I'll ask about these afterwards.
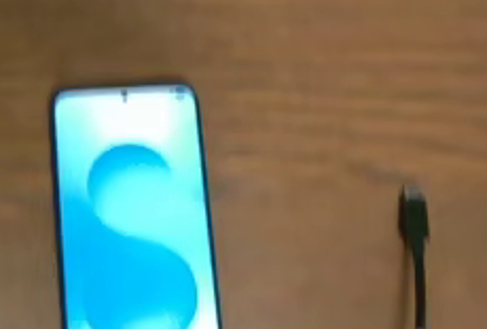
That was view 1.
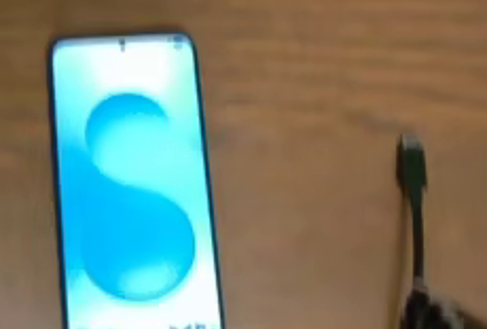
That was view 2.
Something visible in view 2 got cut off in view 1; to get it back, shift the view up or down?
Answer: down
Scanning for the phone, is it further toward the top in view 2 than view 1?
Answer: yes
